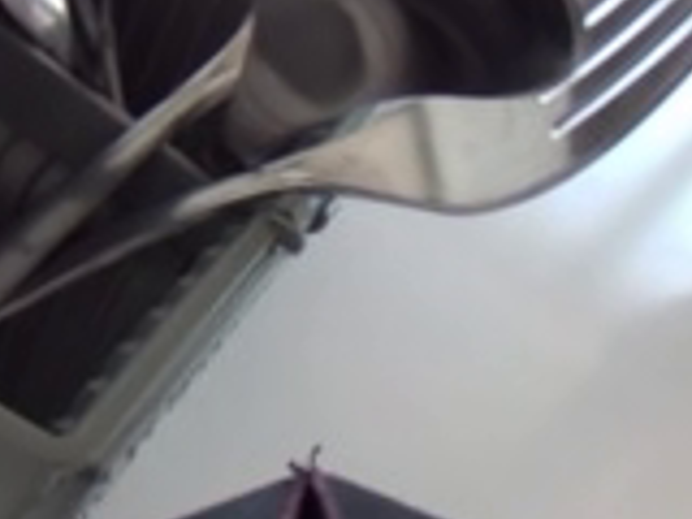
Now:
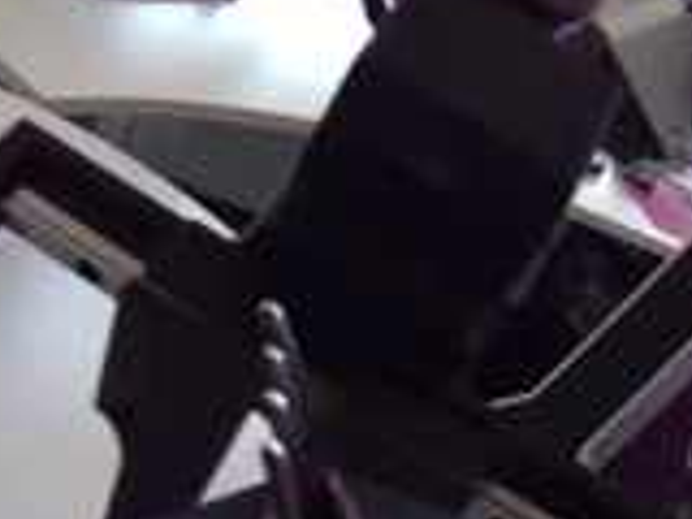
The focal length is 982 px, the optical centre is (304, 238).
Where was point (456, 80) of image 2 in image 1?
moved
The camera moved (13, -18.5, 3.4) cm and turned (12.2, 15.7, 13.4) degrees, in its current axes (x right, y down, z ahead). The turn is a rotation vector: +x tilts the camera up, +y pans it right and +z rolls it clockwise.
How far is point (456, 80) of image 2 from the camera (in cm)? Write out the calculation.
Match in image 1: it moved, so can't triangulate
Depth ≈ 16.1 cm
